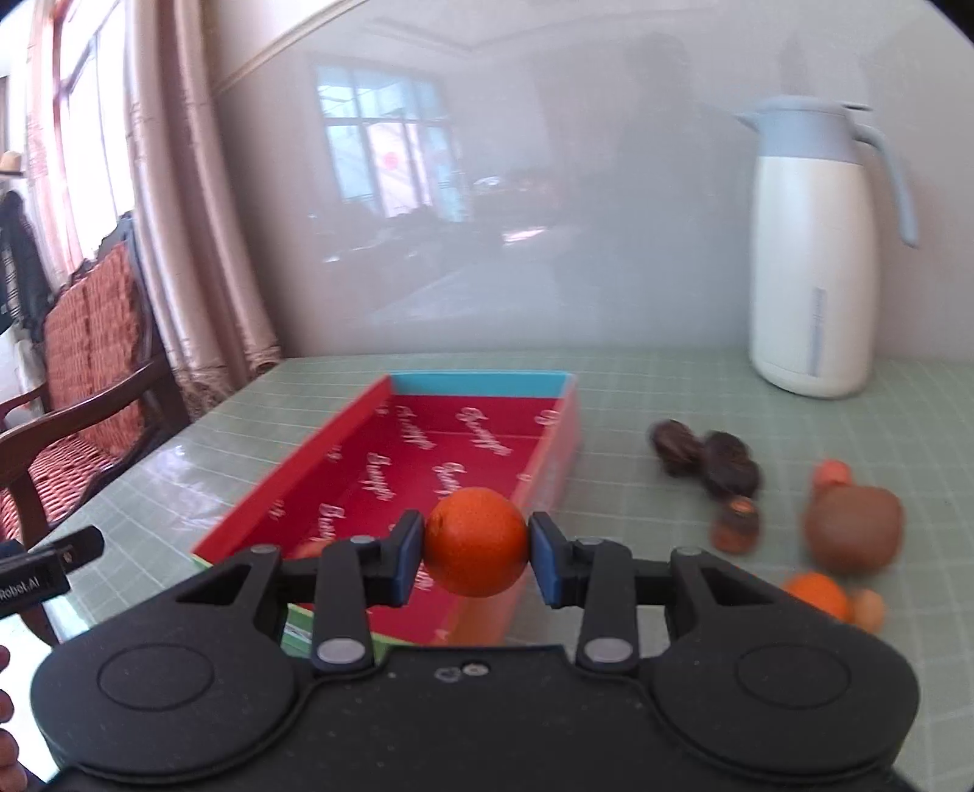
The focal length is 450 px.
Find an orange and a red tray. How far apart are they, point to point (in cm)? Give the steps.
Orange: at (475, 540), depth ≈ 11.7 cm
Red tray: at (420, 435), depth ≈ 40.1 cm
Offset in the image plane ≈ 5.1 cm
Depth offset = 40.1 - 11.7 = 28.4 cm
Distance = √(offset in the image plane² + depth offset²) = √(5.1² + 28.4²) = 28.9 cm
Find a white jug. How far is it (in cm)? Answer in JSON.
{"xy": [813, 226], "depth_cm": 26.8}
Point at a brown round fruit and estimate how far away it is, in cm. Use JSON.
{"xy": [853, 526], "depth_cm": 16.4}
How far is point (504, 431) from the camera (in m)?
0.375
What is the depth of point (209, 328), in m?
0.672
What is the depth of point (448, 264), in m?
0.571
